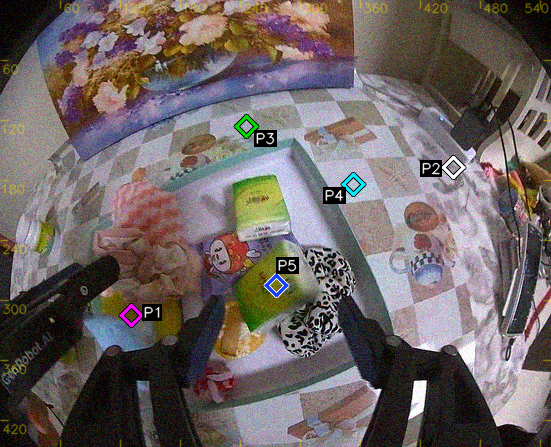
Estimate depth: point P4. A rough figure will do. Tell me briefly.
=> Close to 23 centimeters.
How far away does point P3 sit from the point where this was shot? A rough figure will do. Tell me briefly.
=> Depth: 27 centimeters.
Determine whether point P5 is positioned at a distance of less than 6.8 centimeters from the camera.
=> No
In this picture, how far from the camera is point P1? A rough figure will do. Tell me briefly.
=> Its depth is about 15 centimeters.
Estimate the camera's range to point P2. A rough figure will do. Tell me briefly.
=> 23 centimeters.
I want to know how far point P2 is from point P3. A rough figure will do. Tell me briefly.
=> 33 centimeters
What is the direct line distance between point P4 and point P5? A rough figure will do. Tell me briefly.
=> ~15 centimeters
